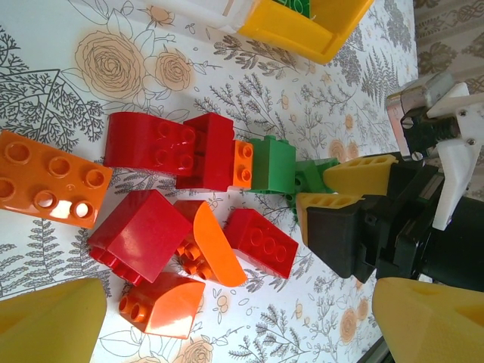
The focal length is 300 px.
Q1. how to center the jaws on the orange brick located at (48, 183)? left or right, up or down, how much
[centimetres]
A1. 9.0 cm to the left; 1.4 cm up

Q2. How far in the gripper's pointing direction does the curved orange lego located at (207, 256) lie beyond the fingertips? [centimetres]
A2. 6.9 cm

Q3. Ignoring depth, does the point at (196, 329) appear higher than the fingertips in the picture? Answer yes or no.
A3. no

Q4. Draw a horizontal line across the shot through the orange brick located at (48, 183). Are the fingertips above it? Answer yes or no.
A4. no

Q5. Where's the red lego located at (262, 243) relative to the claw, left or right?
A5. right

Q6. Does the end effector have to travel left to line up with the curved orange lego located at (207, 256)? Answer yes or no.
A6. yes

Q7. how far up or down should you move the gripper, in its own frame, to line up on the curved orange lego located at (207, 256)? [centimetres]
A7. 4.5 cm down

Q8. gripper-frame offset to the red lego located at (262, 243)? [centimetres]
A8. 1.1 cm to the right; 6.6 cm down; 10.9 cm forward

